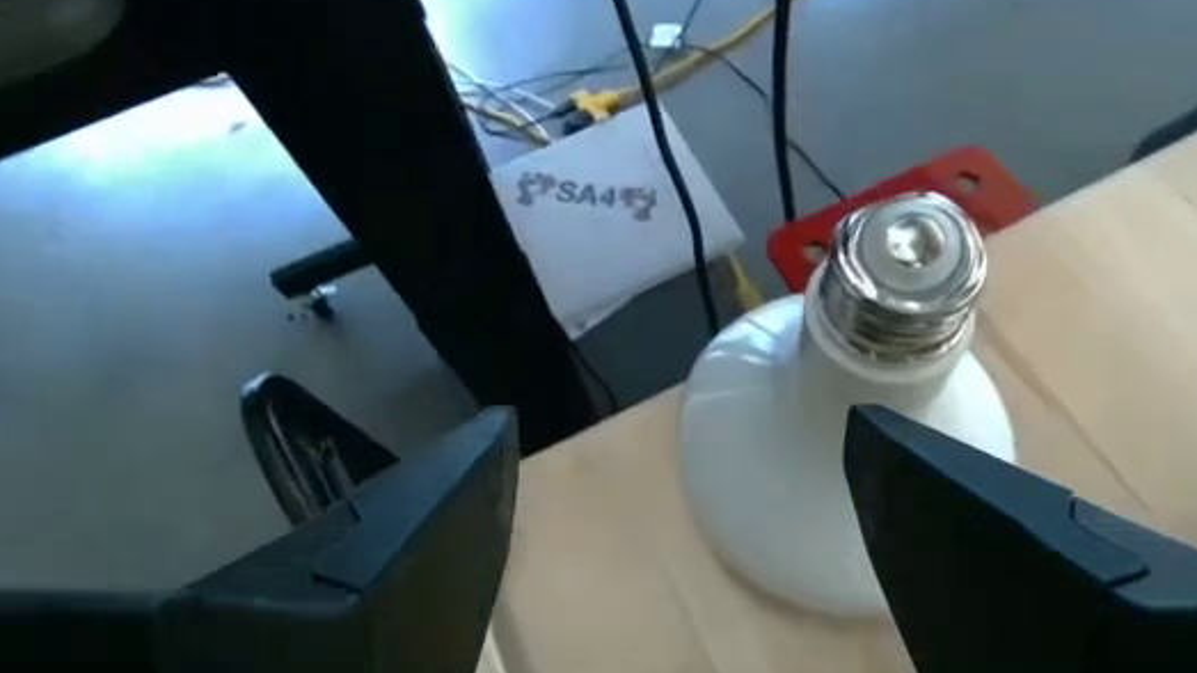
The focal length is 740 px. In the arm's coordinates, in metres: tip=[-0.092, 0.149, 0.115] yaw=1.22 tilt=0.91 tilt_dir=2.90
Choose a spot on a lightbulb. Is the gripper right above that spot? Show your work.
Lightbulb: at (770, 465)
Going straight down, the gripper lands at: (719, 597)
Gap right in the picture ≈ 0.015 m
Gap up in the picture ≈ 0.025 m
Picture right, in the arm's axes = (cos(yaw), sin(yaw)) = (cos(1.22), sin(1.22)) = (0.344, 0.939)
Picture up, in the arm's axes = (-sin(yaw), cos(yaw)) = (-0.939, 0.344)
Move = gap right · picture right + gap up · picture up = 0.015 · (0.344, 0.939) + 0.025 · (-0.939, 0.344) = (-0.018, 0.023) m
New position = tip + move = (-0.092, 0.149) + (-0.018, 0.023) = (-0.110, 0.172) m
Length of the move = √((-0.018)² + 0.023²) = 0.029 m
Lined up (within 0.02 m)? 0.029 ≥ 0.02, so no
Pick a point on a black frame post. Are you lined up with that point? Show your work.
Black frame post: at (461, 191)
Going straight down, the gripper lands at: (719, 597)
Gap right in the picture ≈ -0.121 m
Gap up in the picture ≈ 0.211 m
Picture right, in the arm's axes = (cos(yaw), sin(yaw)) = (cos(1.22), sin(1.22)) = (0.344, 0.939)
Picture up, in the arm's axes = (-sin(yaw), cos(yaw)) = (-0.939, 0.344)
Move = gap right · picture right + gap up · picture up = -0.121 · (0.344, 0.939) + 0.211 · (-0.939, 0.344) = (-0.240, -0.041) m
New position = tip + move = (-0.092, 0.149) + (-0.240, -0.041) = (-0.332, 0.108) m
Length of the move = √((-0.240)² + (-0.041)²) = 0.243 m
Lined up (within 0.02 m)? 0.243 ≥ 0.02, so no
